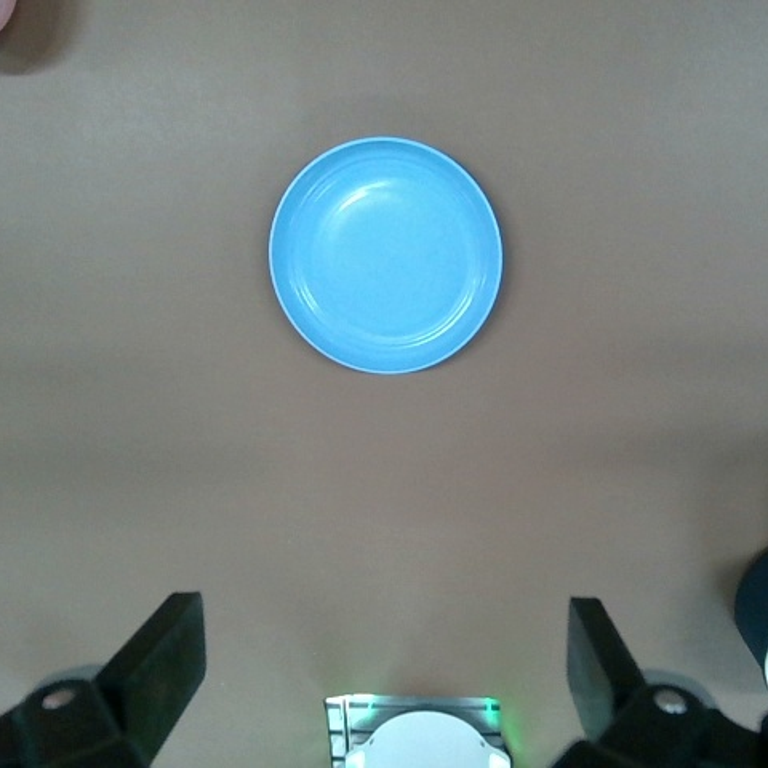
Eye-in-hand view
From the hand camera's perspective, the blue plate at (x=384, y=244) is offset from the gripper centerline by 13.9 centimetres up.
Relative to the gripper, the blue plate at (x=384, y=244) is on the left.
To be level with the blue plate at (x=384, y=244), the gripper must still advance 39.3 centimetres.
